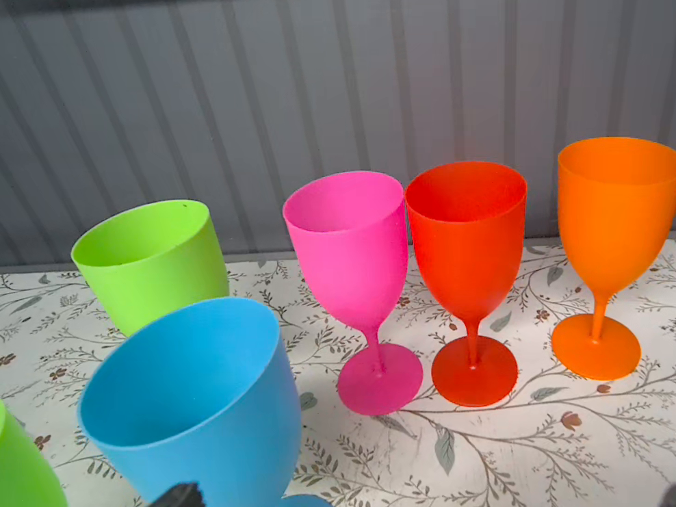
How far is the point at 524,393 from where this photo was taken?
0.356 meters

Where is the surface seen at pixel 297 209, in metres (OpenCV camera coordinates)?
(-0.025, -0.030, 0.338)

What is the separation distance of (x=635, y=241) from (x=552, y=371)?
13.7 centimetres

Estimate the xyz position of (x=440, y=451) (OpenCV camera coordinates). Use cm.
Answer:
(7.8, 13.8, 33.7)

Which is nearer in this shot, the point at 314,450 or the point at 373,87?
the point at 314,450

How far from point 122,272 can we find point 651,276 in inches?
18.14

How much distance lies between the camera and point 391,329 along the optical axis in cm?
45.3

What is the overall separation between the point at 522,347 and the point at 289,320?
0.237 metres

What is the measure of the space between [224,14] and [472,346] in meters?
0.394

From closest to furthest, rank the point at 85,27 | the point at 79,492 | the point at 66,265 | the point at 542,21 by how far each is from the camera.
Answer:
the point at 79,492
the point at 542,21
the point at 85,27
the point at 66,265

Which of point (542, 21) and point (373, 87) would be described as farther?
point (373, 87)

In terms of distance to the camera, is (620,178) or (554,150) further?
(554,150)

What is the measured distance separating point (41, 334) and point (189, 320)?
0.391 m

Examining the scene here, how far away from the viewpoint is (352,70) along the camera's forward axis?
1.626ft

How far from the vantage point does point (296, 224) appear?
33.2 cm

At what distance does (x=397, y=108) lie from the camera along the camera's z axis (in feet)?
1.658

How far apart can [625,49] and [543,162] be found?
135mm

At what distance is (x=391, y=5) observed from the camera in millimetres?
450

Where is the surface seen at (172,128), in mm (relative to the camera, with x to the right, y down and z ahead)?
(-185, -136, 585)

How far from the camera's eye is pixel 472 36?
1.463 ft

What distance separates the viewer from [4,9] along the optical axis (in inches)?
21.65

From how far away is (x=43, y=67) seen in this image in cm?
57.7

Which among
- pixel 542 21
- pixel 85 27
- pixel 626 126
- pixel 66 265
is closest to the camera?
pixel 542 21
